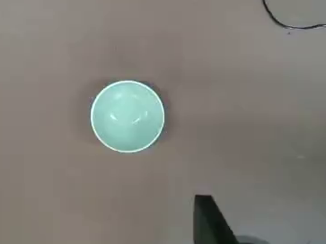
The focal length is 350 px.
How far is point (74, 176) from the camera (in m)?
0.64
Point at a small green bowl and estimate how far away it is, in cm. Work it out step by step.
Position in the image: (127, 116)
Edges: (90, 116), (164, 116)
Apparent size = 164 - 90 = 74 px
Physical size ≈ 12.8 cm
Distance from the camera = focal length · physical size / apparent size = 350 · 12.8 / 74 = 60.5 cm
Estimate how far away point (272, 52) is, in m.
0.60
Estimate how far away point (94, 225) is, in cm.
65.5
